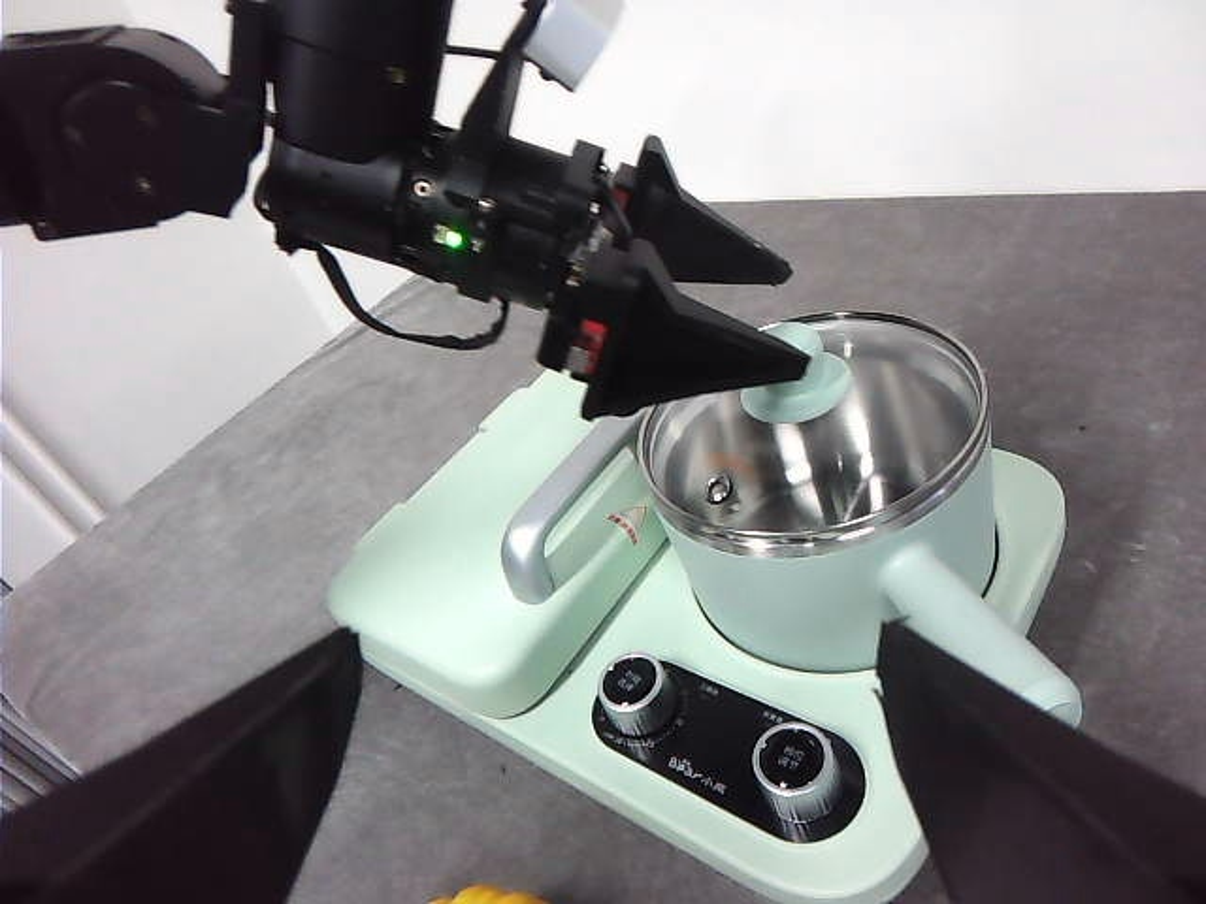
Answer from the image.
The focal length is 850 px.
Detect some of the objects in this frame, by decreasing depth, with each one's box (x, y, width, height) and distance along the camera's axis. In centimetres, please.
1. mint green electric stove: [330, 373, 735, 531]; 43.0 cm
2. clear glass pot lid: [639, 313, 350, 243]; 38.9 cm
3. mint green pot: [637, 315, 445, 408]; 34.9 cm

